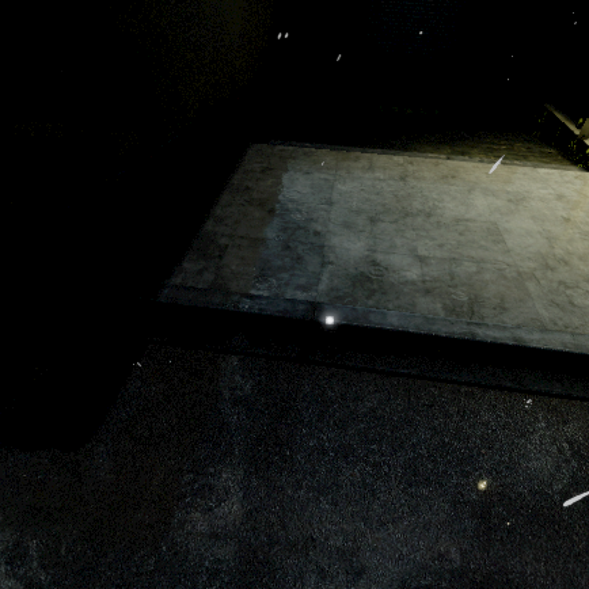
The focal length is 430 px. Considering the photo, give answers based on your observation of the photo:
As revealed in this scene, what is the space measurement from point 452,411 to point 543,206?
187 inches

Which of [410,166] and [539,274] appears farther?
[410,166]

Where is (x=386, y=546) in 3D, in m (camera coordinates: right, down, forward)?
(0.67, 1.85, 3.07)

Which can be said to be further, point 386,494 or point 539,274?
point 539,274

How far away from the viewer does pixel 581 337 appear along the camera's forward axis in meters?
4.68

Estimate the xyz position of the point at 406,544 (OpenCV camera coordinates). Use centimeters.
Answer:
(83, 185, 309)

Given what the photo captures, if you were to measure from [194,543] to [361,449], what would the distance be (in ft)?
5.15

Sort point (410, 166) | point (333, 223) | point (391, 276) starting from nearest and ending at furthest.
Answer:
point (391, 276)
point (333, 223)
point (410, 166)

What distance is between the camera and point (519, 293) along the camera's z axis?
5308 millimetres

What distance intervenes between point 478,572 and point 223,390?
2555mm

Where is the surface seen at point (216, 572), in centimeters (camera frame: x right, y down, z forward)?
(-54, 193, 284)

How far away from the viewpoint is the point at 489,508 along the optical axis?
132 inches

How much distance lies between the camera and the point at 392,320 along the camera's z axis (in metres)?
4.72

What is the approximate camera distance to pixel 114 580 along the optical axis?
276 centimetres

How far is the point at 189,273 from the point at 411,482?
338 cm

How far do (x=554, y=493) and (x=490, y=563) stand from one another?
0.92 m

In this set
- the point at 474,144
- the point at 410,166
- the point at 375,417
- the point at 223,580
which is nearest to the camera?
the point at 223,580

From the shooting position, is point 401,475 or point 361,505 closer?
point 361,505

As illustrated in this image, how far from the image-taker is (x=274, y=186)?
743 centimetres

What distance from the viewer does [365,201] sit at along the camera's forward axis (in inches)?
281

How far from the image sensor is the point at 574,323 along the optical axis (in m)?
4.90

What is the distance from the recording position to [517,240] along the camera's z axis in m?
6.36

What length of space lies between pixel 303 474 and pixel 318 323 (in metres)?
1.69
